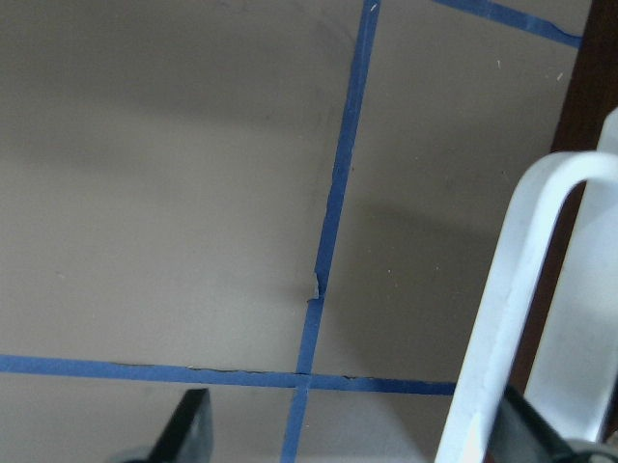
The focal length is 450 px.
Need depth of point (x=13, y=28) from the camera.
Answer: 21.4 centimetres.
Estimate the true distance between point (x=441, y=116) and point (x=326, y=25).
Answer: 8.8 centimetres.
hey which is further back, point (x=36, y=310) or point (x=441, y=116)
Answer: Point (x=441, y=116).
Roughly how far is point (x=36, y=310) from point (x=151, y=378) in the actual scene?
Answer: 7.3 centimetres.
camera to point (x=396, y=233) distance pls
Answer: 28.4 centimetres.
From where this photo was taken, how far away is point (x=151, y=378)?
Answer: 26.2 centimetres.
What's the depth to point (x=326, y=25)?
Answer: 24.9 centimetres.
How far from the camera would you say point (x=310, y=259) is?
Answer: 27.3 centimetres.
